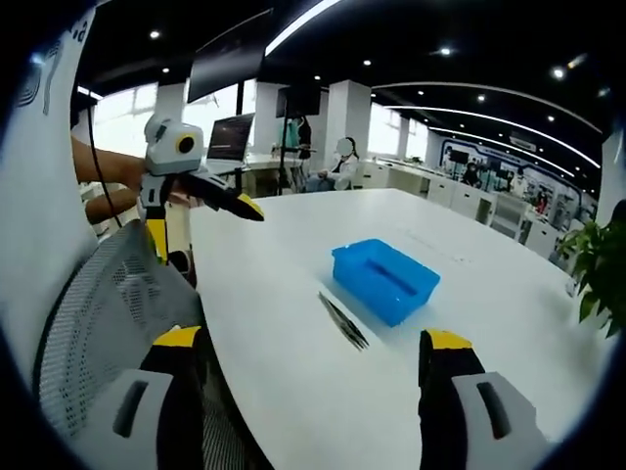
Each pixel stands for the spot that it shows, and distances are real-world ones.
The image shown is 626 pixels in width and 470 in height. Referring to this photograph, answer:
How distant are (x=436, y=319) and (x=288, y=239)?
1.225 ft

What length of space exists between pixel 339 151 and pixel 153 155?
2.58m

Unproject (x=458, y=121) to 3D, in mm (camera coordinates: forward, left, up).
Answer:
(4129, -4108, 3364)

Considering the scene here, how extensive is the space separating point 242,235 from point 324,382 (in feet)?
1.32

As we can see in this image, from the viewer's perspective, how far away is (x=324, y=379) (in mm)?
197

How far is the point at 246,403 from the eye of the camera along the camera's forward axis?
0.515 feet

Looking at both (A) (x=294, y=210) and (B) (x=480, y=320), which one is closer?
(B) (x=480, y=320)

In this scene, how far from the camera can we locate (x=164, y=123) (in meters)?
0.17

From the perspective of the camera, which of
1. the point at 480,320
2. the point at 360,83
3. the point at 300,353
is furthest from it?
the point at 360,83

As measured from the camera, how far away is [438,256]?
0.48 m

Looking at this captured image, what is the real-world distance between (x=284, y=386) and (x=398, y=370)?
139 millimetres

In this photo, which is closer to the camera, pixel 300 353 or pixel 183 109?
pixel 300 353

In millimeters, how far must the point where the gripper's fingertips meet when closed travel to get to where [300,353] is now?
131

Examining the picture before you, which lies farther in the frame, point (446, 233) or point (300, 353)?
point (446, 233)

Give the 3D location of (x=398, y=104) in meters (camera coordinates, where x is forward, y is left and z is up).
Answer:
(4.390, -2.273, 3.660)

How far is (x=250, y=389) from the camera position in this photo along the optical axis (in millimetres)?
174

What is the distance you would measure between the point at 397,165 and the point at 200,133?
11.934 ft

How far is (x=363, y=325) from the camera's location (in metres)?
0.28

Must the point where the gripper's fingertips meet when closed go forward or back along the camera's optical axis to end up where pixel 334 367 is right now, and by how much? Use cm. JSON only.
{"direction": "forward", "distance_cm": 8.7}

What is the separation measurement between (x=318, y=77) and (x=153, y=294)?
15.962 feet

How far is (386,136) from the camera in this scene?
487.3cm

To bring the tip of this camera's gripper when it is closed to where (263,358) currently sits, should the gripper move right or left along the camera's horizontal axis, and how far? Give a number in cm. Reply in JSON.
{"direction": "left", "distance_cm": 6.5}

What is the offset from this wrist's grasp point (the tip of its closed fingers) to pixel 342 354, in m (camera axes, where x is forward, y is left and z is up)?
(0.104, -0.031, -0.083)

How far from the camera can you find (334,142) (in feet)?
13.65

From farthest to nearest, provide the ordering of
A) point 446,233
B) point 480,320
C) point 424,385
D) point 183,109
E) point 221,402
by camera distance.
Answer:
point 183,109 > point 446,233 > point 480,320 > point 221,402 > point 424,385

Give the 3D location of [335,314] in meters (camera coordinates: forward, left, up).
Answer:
(0.295, -0.032, -0.113)

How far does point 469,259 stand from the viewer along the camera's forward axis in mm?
468
